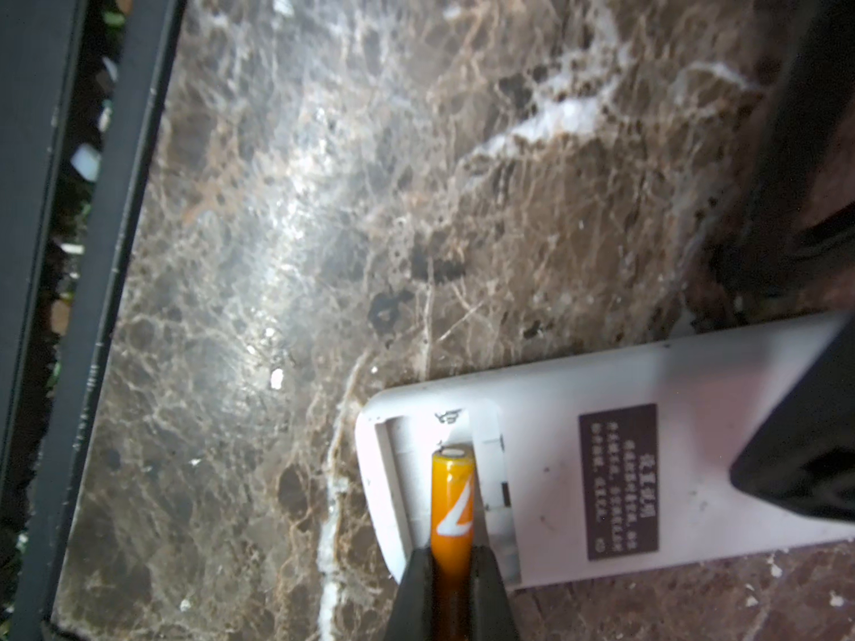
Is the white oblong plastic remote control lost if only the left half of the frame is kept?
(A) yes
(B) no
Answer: (A)
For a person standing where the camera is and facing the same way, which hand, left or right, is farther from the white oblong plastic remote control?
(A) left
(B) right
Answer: (A)
